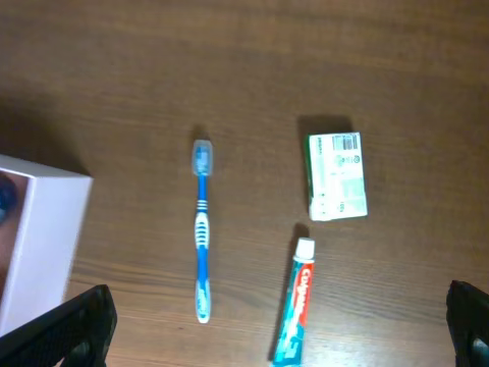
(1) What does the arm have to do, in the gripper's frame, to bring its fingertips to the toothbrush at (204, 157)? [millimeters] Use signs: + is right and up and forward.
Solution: [-69, -44, 239]
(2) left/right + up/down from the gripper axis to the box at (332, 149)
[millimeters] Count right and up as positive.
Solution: [59, -36]
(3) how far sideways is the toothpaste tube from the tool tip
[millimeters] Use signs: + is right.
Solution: 19
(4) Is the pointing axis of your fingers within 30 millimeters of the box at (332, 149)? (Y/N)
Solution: N
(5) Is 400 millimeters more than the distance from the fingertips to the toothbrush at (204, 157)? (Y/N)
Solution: Y
